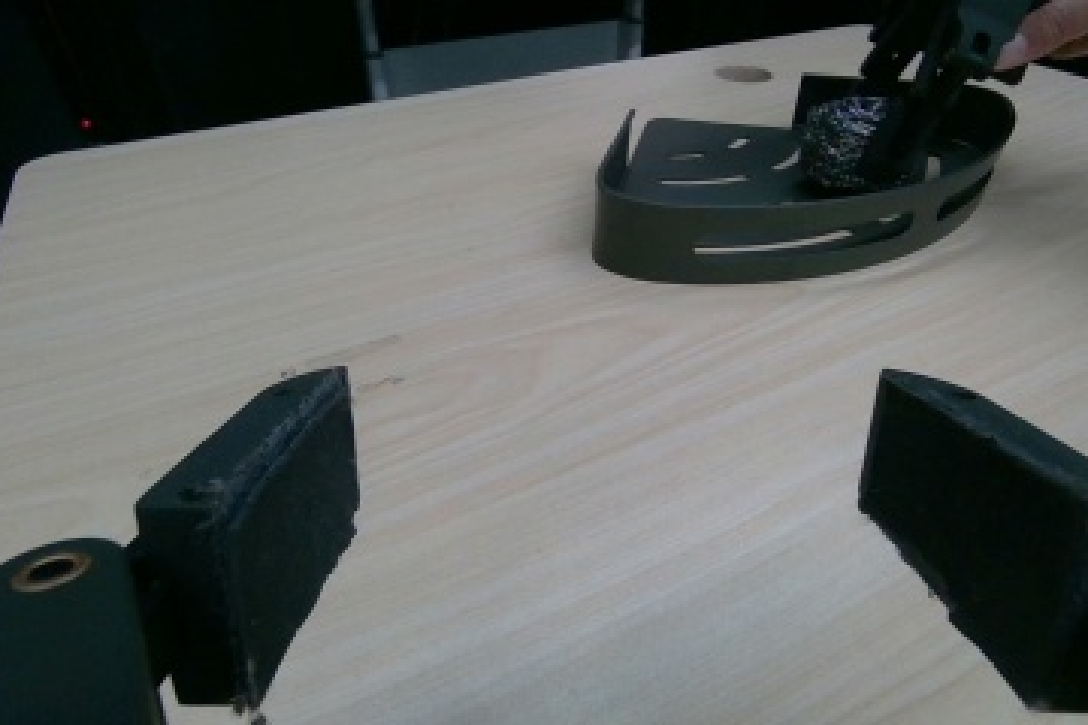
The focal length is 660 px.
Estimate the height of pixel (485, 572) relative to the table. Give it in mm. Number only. 0
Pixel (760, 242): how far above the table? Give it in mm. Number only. 18
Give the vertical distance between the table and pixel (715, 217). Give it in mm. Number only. 34
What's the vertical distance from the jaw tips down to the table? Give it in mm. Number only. 100
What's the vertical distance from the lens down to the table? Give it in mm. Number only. 180
